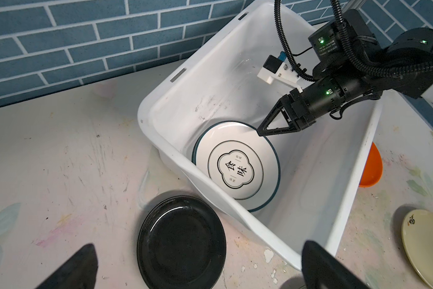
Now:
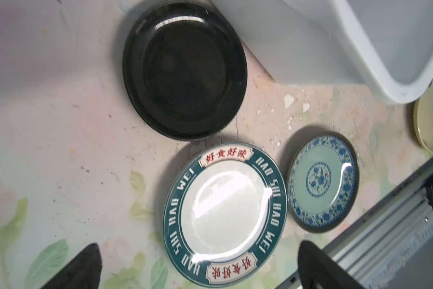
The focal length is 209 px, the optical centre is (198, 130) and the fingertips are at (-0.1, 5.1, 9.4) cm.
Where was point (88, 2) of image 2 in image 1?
[121, 206]
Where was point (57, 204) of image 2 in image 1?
out of view
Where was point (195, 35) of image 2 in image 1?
[184, 218]
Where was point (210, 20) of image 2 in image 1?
[193, 207]
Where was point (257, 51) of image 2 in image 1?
[231, 221]
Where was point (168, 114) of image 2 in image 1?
[166, 280]
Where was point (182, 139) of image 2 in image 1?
out of view
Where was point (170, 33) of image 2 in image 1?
[168, 219]
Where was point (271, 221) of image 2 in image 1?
out of view
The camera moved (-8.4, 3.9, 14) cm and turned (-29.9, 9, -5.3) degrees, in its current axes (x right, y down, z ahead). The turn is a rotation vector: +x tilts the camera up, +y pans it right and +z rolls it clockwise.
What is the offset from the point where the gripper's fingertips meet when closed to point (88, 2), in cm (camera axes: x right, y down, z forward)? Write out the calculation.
Match in image 1: (121, 206)
Lens distortion: small, but non-square pixels can throw off triangulation
Depth ≈ 22.0 cm
Right of the camera ≈ -11.5 cm
Down from the camera ≈ -12.6 cm
From the fingertips = (right, down, depth) − fingertips = (-11.5, -12.6, 22.0) − (-0.1, 5.1, 9.4) = (-11.4, -17.7, 12.6) cm
Would closing now pinch that exact spot? no
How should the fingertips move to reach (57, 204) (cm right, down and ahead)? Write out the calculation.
Match in image 1: out of view, so can't triangulate
Depth ≈ 22.3 cm
Right of the camera ≈ -15.0 cm
Down from the camera ≈ 7.3 cm
From the fingertips = (right, down, depth) − fingertips = (-15.0, 7.3, 22.3) − (-0.1, 5.1, 9.4) = (-14.9, 2.2, 12.9) cm
Would closing now pinch that exact spot? no
